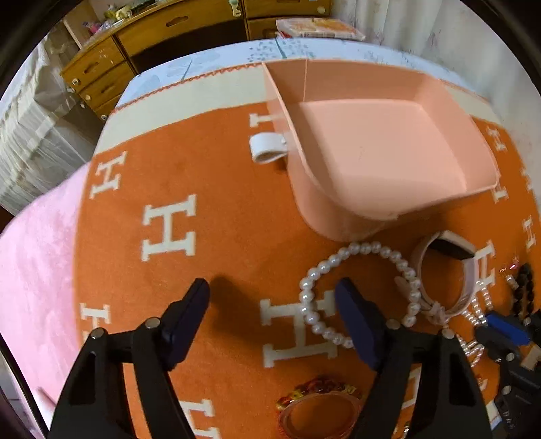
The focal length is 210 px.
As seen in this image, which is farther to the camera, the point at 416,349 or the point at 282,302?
the point at 282,302

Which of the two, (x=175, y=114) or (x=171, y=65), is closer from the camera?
(x=175, y=114)

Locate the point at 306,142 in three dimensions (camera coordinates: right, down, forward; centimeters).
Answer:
(2.8, -6.5, 14.5)

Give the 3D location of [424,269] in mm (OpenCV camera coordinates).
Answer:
(110, 29, 116)

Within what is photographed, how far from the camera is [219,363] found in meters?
0.11

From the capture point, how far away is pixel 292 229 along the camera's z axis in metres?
0.13

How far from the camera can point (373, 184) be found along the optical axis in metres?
0.13

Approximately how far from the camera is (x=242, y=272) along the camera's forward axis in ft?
0.41

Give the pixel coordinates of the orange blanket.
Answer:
[209, 169]

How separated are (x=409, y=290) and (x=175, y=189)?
17.5 centimetres

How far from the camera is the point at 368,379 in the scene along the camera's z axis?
10.0 cm

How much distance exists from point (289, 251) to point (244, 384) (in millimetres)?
94

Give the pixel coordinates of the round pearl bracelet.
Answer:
(358, 290)

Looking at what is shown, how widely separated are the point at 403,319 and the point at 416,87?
215mm

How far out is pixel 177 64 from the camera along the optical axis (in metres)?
0.21

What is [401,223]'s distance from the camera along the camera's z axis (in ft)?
0.37

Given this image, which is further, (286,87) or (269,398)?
(286,87)

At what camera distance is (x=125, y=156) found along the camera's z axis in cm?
16.2

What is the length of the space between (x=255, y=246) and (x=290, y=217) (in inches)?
1.14
